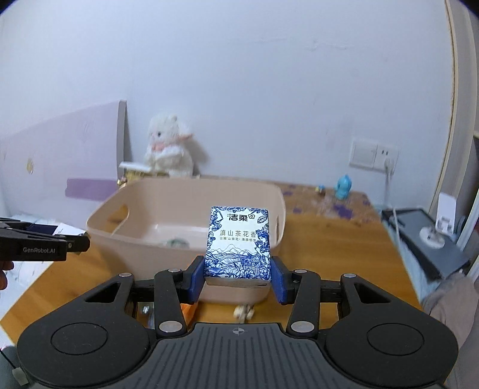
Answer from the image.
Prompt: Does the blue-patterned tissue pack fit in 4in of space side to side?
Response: yep

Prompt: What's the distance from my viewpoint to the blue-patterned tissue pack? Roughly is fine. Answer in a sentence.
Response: The distance between the camera and the blue-patterned tissue pack comes out to 5in.

